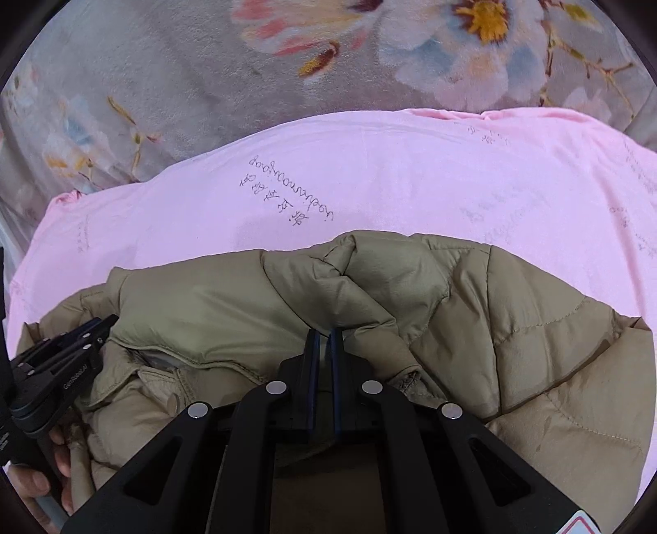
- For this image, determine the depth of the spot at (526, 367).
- I'd say 7.3 cm.
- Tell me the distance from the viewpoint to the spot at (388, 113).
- About 23.4 cm from the camera.
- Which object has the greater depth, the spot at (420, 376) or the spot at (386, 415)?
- Looks like the spot at (420, 376).
